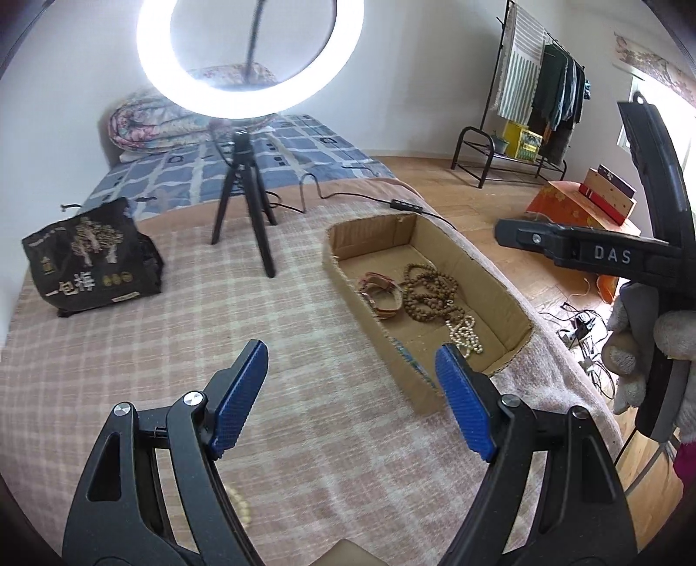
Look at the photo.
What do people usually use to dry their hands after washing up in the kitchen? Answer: A kitchen towel
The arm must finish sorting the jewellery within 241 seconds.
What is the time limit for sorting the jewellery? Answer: 241 seconds
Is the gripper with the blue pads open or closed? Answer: It is open.
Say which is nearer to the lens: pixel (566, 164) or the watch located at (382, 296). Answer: That's the watch located at (382, 296).
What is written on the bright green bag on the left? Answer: The bag on the left is black rather than green, and it has Chinese characters and a picture of a tree on it.
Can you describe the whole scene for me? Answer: This is a bedroom with a checked cloth spread in the foreground, holding an open cardboard box with beaded strings inside, a black printed bag and a lit ring light on a tripod. Behind it is a bed with blue patterned bedding, and a clothes rack stands further back on a wooden floor. A gloved hand holds another black device on the right.
